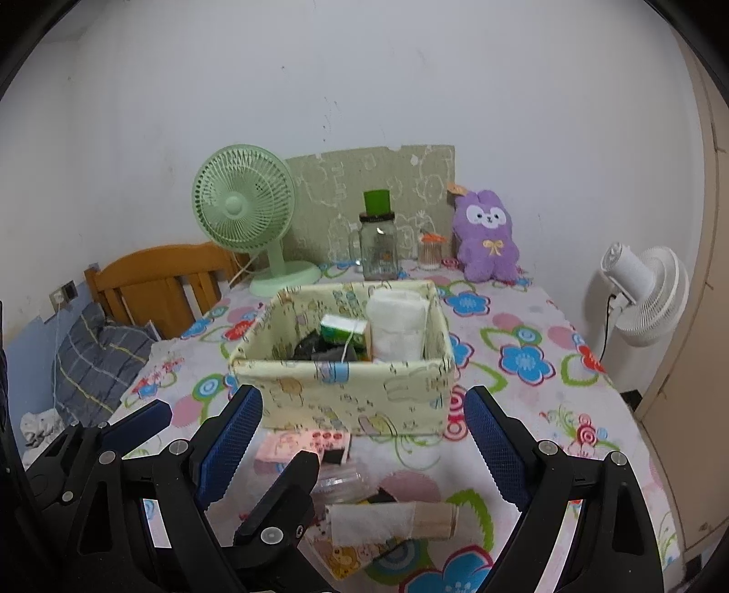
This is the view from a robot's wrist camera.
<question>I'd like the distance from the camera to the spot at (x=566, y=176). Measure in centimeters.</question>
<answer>51.8</answer>
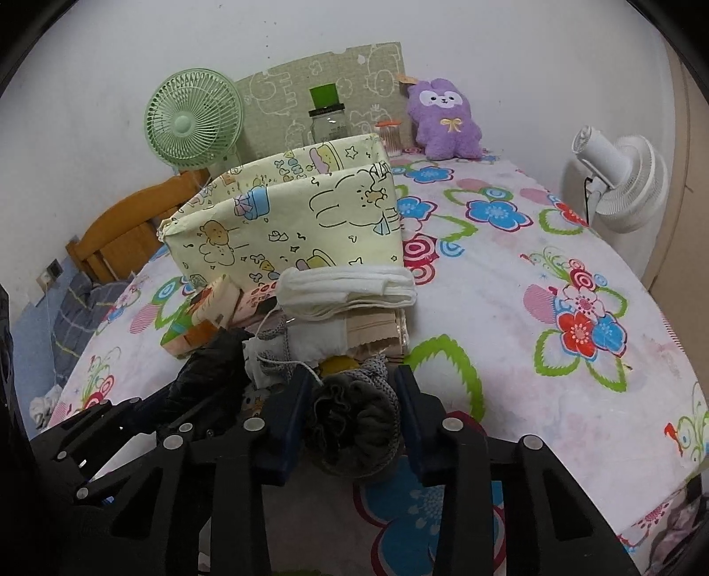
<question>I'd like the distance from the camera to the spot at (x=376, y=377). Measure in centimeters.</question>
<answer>10.4</answer>
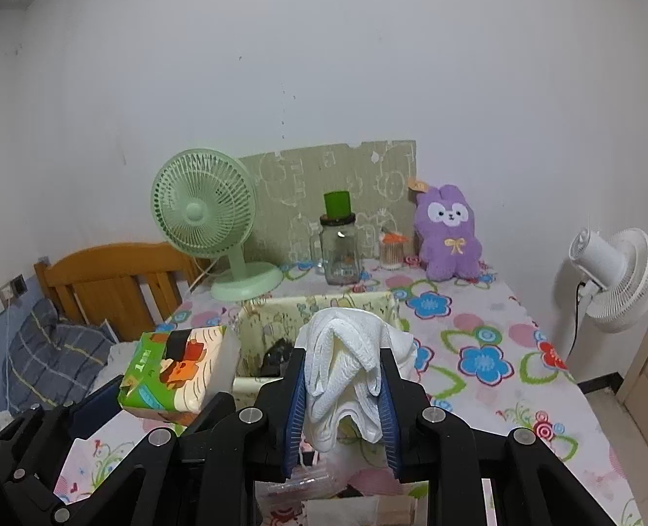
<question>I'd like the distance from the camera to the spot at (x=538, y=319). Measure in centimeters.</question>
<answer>75.8</answer>
